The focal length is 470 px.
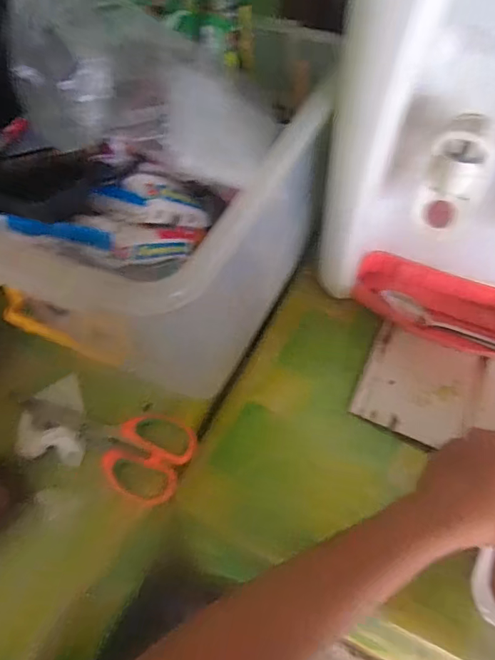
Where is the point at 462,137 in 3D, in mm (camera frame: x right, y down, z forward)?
(143, -128, 305)

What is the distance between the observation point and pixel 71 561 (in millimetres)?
401

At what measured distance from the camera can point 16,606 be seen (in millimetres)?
388

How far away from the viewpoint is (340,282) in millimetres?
505

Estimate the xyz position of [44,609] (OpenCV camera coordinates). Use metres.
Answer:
(-0.161, 0.222, 0.387)

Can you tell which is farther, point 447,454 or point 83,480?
point 83,480

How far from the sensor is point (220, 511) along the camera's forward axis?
1.418 ft

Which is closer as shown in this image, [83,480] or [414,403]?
[83,480]

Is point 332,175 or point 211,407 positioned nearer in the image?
point 332,175

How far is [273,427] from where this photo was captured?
1.505ft

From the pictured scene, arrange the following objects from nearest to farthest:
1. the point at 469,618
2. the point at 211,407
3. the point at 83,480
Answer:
the point at 469,618 < the point at 83,480 < the point at 211,407

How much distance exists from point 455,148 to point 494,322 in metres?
0.254

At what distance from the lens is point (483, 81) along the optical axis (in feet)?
1.056

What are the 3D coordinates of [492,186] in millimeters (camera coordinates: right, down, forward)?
(205, -120, 385)

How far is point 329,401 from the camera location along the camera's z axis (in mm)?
476

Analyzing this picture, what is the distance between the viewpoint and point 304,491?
1.431 feet

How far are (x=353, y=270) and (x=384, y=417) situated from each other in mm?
154

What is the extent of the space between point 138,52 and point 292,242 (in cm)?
22.8

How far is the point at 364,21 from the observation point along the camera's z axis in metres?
0.295

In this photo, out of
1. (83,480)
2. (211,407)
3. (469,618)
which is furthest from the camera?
(211,407)

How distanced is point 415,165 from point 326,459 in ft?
0.900

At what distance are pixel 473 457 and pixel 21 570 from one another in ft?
1.227

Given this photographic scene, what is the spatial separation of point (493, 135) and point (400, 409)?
0.854 feet
